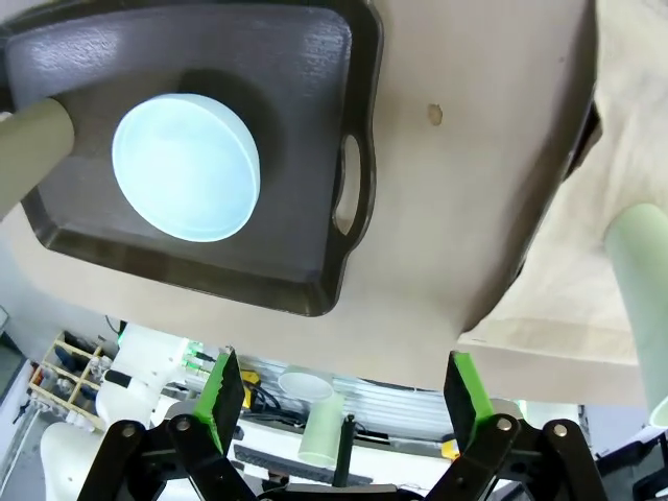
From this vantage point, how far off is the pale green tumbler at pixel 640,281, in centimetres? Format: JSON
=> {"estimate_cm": 20.2}
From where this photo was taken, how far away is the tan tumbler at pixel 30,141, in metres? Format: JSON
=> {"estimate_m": 0.233}
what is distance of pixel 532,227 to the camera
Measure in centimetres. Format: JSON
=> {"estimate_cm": 28.3}
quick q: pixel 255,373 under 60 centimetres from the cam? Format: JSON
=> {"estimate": false}
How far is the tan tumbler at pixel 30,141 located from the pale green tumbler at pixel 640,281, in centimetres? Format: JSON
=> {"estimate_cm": 48.0}
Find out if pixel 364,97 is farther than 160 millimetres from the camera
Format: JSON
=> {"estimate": true}
